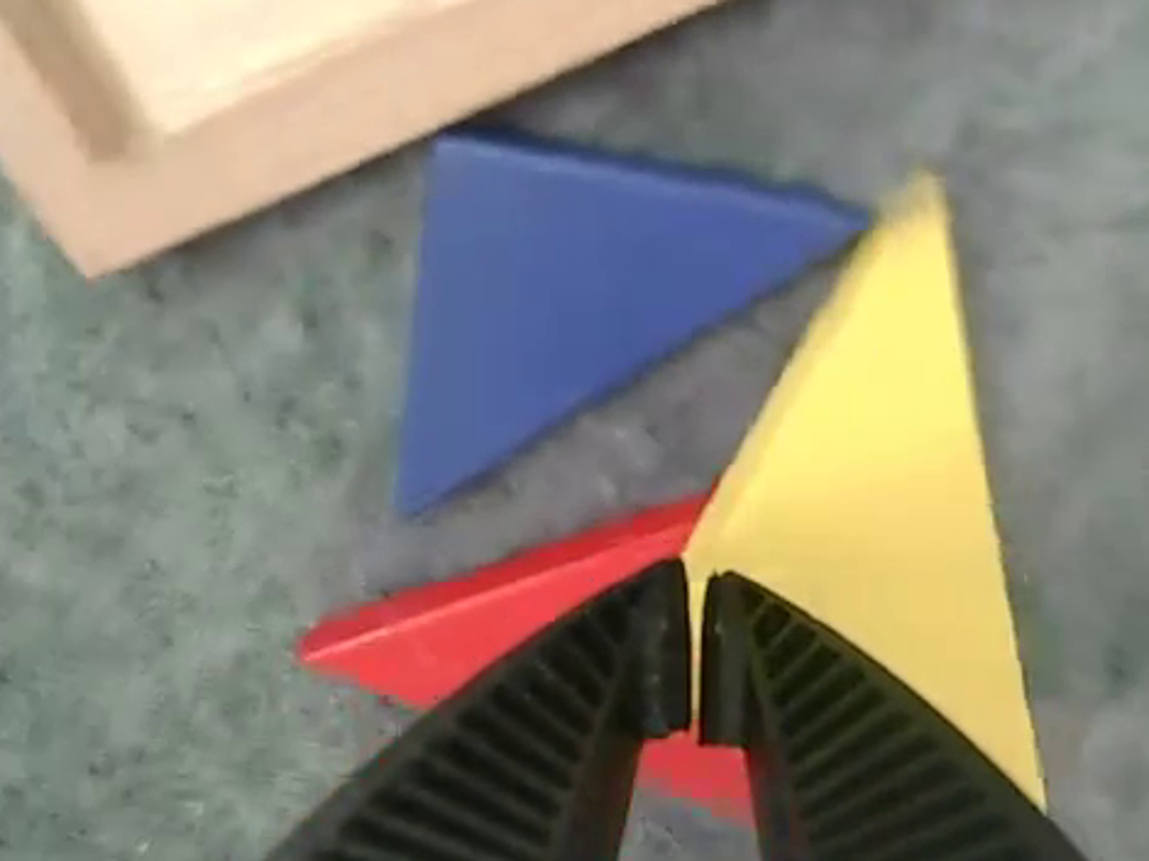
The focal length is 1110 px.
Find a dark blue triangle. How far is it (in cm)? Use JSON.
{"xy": [573, 265], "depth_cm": 12.6}
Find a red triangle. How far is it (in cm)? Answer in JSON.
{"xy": [416, 644], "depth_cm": 14.6}
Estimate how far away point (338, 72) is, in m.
0.119
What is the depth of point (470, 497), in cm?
14.8
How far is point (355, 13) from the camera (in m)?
0.120
